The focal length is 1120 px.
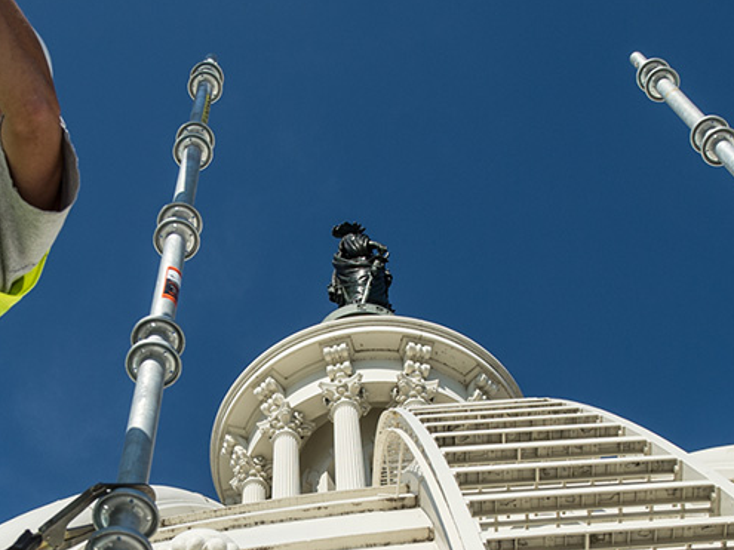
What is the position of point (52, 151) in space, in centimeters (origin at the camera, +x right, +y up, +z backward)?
(-124, 48, -431)

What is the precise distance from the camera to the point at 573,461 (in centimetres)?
1143

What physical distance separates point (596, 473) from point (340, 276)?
19708mm

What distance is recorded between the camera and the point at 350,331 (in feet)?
76.4

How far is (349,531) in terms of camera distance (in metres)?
11.7

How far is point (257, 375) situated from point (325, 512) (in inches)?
425

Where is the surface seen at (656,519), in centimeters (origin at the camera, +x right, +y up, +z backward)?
(230, -196, -912)

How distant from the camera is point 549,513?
9.72 meters

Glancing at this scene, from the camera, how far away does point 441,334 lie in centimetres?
2385

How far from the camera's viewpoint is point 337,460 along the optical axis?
68.0 ft

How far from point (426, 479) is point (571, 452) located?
2029mm

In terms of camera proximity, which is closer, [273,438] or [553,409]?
[553,409]

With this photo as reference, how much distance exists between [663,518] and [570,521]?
0.75 meters

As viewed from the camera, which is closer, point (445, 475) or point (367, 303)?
point (445, 475)

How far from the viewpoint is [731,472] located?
1556cm

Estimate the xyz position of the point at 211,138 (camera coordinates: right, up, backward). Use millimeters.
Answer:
(-1329, 1162, -9426)

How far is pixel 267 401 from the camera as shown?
2361 cm

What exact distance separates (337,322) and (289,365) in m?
1.36

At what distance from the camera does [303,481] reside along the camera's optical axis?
2384cm

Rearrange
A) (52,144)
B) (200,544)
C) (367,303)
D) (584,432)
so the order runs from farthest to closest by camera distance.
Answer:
(367,303) > (584,432) > (200,544) > (52,144)

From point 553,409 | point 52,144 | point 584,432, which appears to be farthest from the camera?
point 553,409

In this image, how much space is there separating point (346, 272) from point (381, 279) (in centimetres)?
101

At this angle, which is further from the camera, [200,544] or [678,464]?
[678,464]
